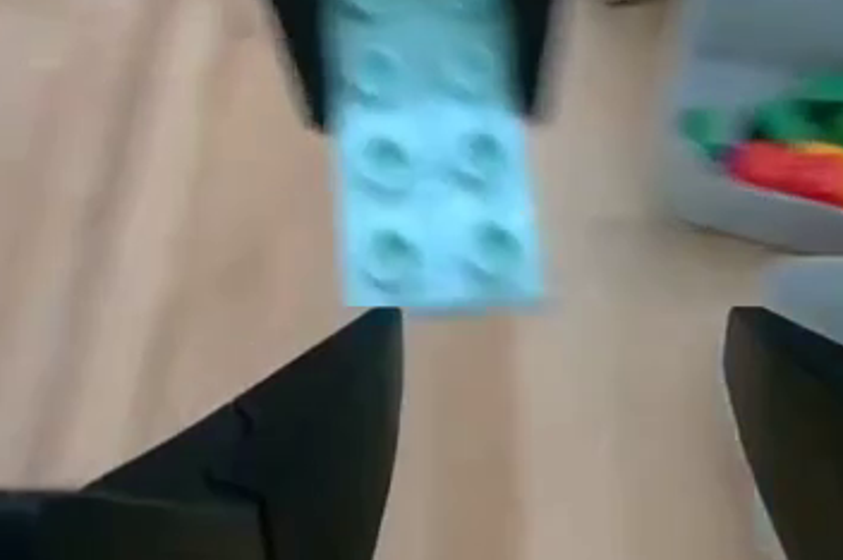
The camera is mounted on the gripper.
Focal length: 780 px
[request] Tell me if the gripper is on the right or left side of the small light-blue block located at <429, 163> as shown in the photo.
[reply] right
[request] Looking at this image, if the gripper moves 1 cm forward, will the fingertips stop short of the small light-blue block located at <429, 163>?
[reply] yes
